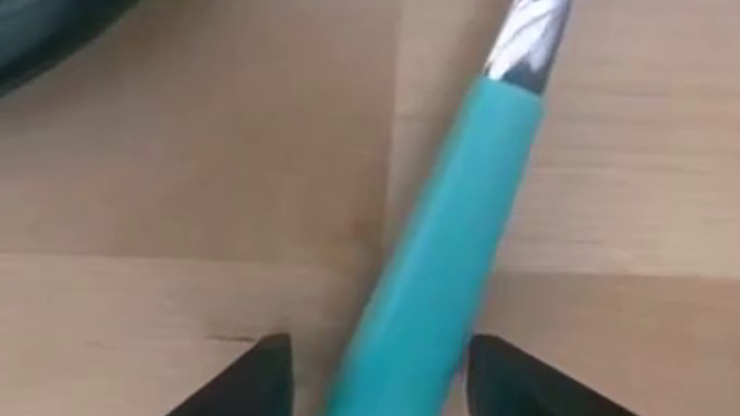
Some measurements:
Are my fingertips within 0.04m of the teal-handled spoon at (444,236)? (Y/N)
Y
